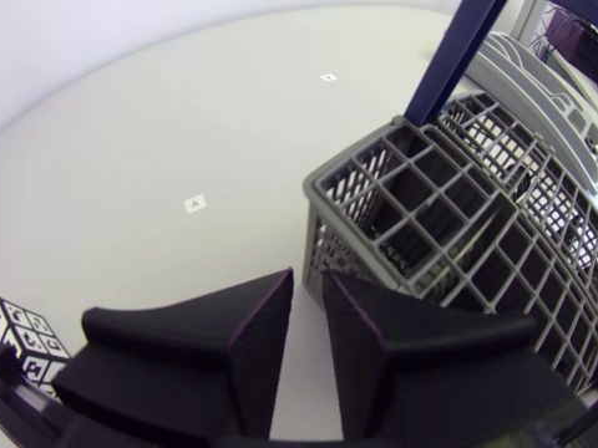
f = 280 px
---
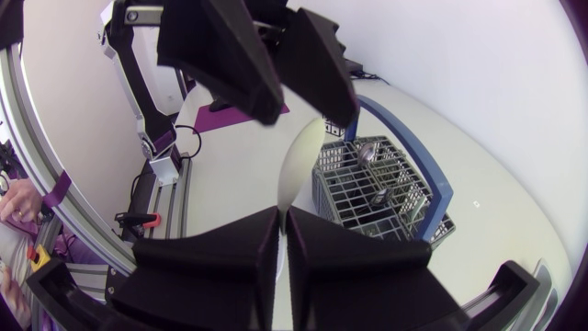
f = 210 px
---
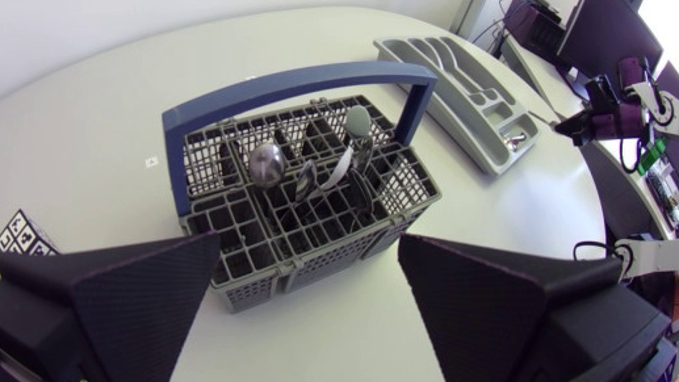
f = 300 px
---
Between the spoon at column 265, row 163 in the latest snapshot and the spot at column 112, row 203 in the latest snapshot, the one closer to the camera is the spoon at column 265, row 163 in the latest snapshot.
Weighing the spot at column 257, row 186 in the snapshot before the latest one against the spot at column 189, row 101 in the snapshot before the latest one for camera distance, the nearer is the spot at column 257, row 186 in the snapshot before the latest one.
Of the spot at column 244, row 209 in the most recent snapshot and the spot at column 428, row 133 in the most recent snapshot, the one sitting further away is the spot at column 428, row 133 in the most recent snapshot.
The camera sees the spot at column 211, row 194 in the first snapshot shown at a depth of 236 mm.
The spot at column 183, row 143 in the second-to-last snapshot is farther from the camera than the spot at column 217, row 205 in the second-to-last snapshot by 216 mm.
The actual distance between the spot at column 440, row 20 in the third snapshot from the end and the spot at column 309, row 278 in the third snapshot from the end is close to 727 mm.
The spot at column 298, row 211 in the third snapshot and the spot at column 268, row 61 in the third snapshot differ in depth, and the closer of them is the spot at column 298, row 211 in the third snapshot.
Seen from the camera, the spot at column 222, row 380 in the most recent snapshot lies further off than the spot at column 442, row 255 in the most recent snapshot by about 152 mm.
